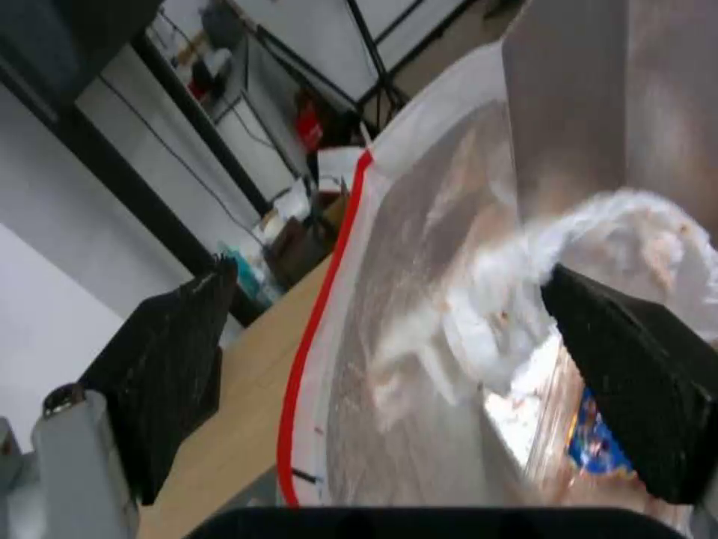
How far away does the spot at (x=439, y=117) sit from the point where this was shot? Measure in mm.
252mm.
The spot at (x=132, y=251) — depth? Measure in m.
0.791m.
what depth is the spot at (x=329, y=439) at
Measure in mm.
193mm.
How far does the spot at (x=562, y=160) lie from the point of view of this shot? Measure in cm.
28.3cm.
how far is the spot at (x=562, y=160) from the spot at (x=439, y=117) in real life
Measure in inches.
4.3in.
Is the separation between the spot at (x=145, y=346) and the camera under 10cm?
Yes.
